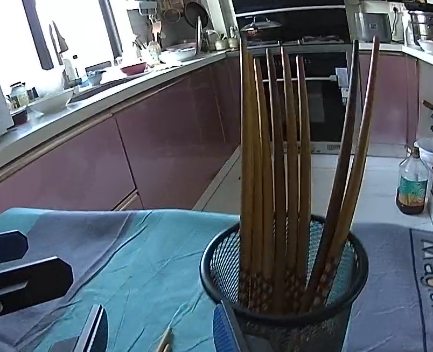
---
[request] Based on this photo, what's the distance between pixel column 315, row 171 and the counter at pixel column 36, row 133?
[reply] 1.76 m
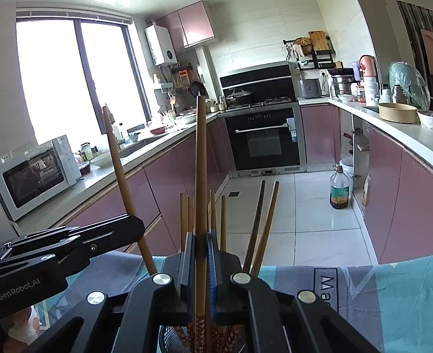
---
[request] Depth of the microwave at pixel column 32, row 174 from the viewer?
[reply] 0.65 m
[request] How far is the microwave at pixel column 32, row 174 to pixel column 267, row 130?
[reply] 2.09 m
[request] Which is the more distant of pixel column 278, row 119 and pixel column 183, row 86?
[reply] pixel column 183, row 86
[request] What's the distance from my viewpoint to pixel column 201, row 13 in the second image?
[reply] 2.05 m
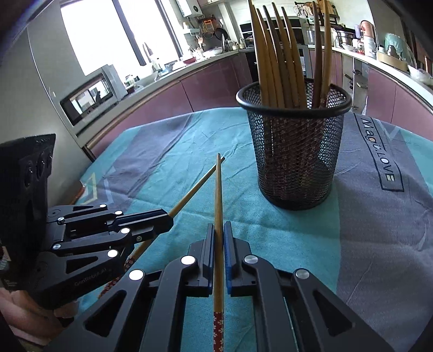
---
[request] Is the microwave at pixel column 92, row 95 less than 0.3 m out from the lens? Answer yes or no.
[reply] no
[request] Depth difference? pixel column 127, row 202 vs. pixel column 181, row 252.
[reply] 0.07 m
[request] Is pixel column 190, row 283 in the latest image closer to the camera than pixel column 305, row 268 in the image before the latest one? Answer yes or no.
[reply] yes
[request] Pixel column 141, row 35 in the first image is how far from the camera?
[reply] 2.25 m
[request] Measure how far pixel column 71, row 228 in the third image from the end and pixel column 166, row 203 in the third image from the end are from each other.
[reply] 1.07 m
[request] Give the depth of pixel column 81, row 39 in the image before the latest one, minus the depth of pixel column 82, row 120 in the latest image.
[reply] 0.76 m
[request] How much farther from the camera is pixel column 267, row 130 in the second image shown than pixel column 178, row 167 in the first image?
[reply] 0.61 m
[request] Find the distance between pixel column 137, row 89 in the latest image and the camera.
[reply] 0.90 m
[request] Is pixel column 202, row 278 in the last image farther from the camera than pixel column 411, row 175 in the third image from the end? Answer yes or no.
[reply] no
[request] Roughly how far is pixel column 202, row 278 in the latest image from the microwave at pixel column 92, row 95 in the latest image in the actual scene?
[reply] 0.96 m
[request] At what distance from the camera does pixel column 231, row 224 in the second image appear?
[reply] 1.73 m
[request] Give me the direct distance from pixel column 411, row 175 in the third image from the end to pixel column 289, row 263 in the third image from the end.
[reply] 1.62 m
